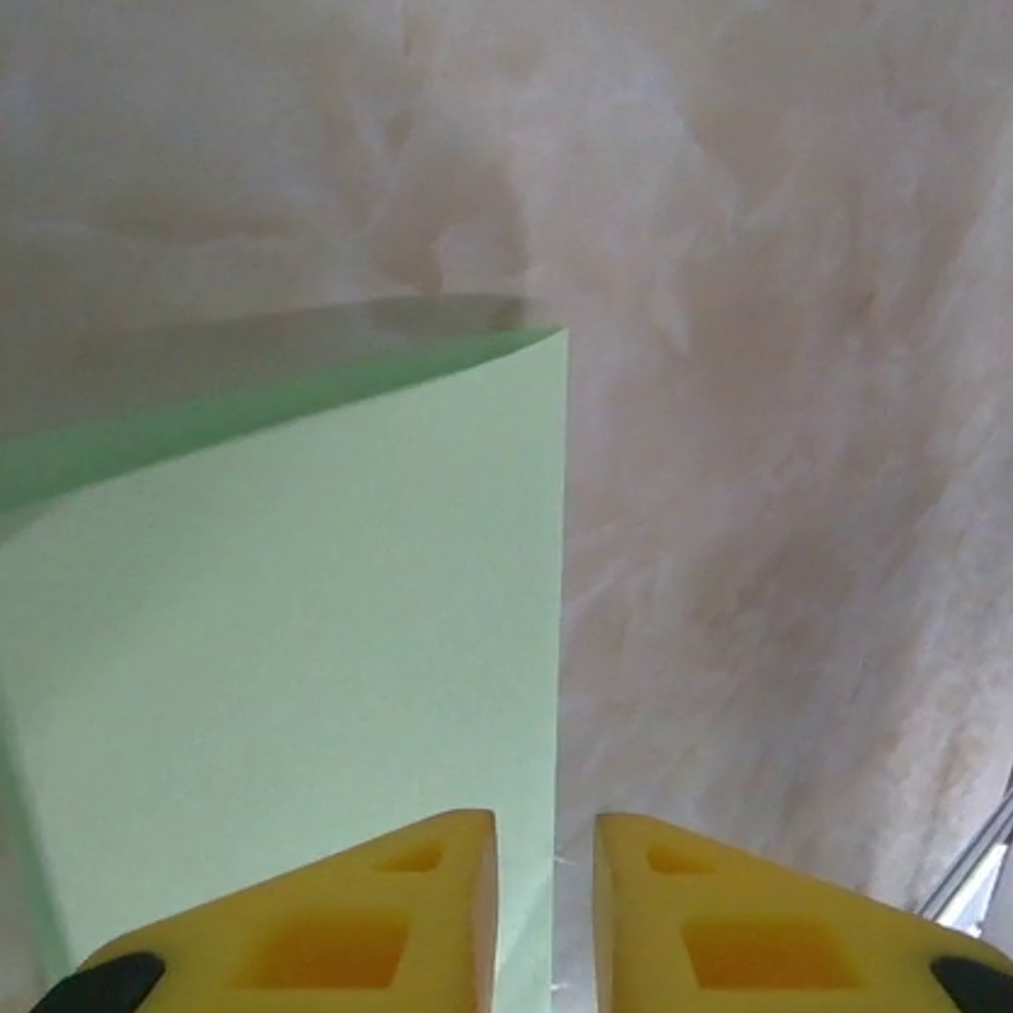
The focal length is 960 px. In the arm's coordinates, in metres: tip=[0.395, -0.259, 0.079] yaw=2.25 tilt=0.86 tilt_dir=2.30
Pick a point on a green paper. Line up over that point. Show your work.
Green paper: pixel (258, 613)
Going straight down, the gripper lands at: (208, 642)
Gap right in the image ~ 0.008 m
Gap up in the image ~ 0.002 m
Image right, in the arm's axes = (cos(yaw), sin(yaw)) = (cos(2.25), sin(2.25)) = (-0.628, 0.778)
Image up, in the arm's axes = (-sin(yaw), cos(yaw)) = (-0.778, -0.628)
Move = gap right * image right + gap up * image up = 0.008 * (-0.628, 0.778) + 0.002 * (-0.778, -0.628) = (-0.007, 0.005) m
New position = tip + move = (0.395, -0.259) + (-0.007, 0.005) = (0.388, -0.254) m
Distance to move = sqrt((-0.007)**2 + 0.005**2) = 0.009 m
Lined up before the move (within 0.02 m)? 0.009 < 0.02, so yes
